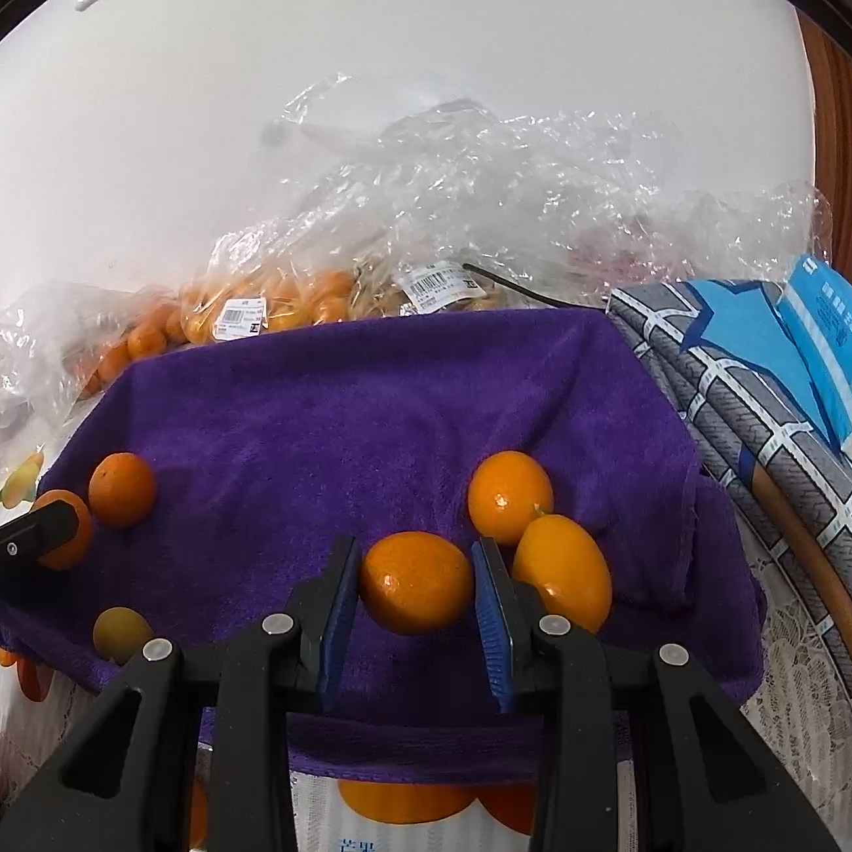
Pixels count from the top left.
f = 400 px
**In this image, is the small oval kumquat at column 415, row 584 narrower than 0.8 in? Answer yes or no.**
no

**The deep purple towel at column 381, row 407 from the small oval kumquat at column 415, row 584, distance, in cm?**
approximately 12.9 cm

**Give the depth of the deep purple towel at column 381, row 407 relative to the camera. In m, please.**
approximately 0.214 m

